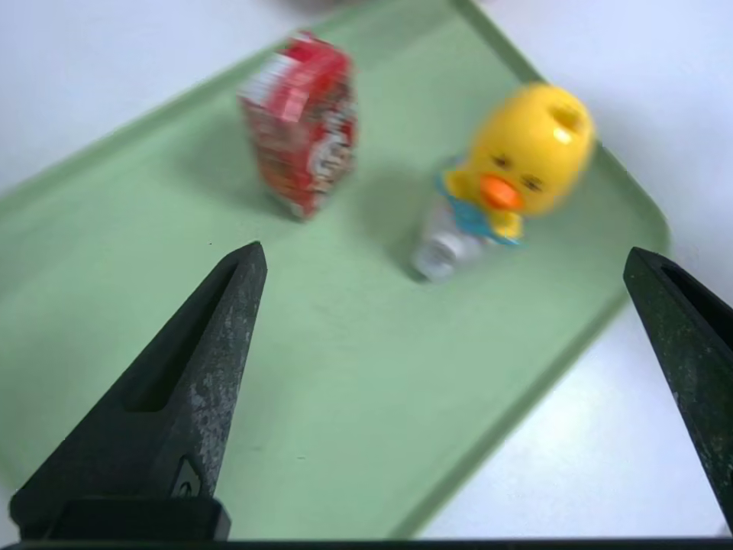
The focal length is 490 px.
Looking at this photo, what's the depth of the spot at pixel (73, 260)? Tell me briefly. It's roughly 10.7 inches from the lens.
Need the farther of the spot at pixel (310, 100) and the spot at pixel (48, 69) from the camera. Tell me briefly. The spot at pixel (48, 69) lies farther out.
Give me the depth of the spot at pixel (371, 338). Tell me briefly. Depth: 11.1 inches.
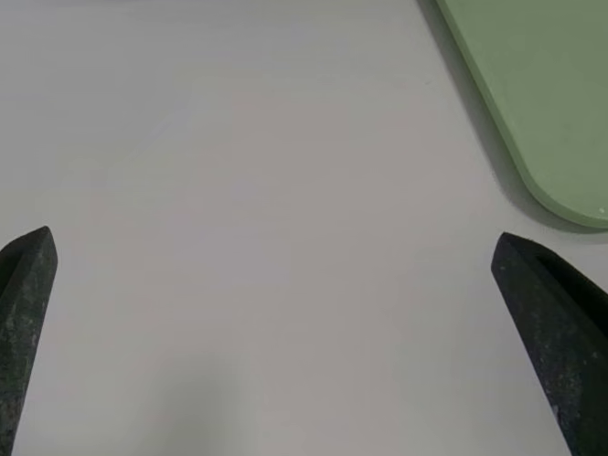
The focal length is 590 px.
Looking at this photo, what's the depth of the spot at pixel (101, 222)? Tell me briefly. It's roughly 11.3 inches from the lens.
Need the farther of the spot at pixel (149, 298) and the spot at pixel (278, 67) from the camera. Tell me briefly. The spot at pixel (278, 67) lies farther out.
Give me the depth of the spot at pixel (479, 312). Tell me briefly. Depth: 10.8 inches.
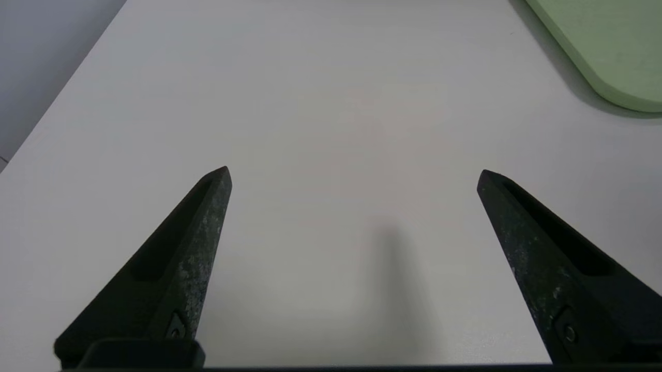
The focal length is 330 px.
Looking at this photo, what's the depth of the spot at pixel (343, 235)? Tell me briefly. It's roughly 7.3 inches from the lens.
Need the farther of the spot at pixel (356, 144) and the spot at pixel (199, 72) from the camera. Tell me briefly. The spot at pixel (199, 72) lies farther out.
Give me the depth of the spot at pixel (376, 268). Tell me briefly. Depth: 6.7 inches.
